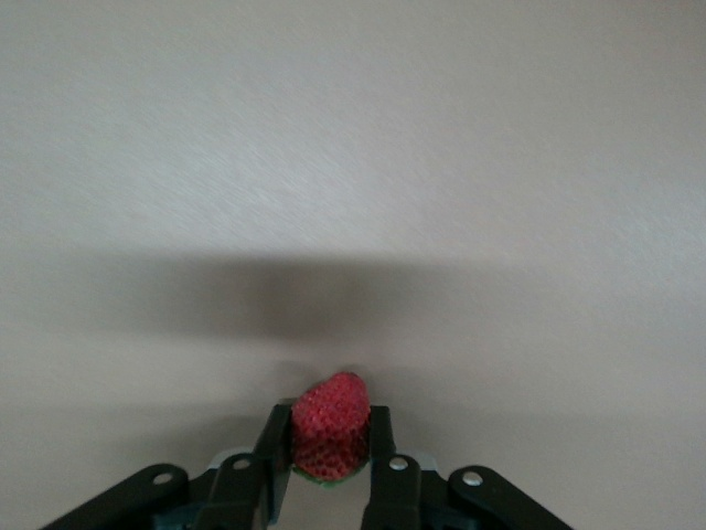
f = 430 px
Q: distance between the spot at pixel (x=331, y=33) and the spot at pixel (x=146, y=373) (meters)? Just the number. 0.14
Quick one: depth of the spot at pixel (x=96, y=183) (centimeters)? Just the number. 14
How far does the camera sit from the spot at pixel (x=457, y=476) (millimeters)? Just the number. 110
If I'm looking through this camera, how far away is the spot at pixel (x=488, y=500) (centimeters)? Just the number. 10
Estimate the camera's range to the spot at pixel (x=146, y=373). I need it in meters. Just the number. 0.15
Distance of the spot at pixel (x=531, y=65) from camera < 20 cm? Yes
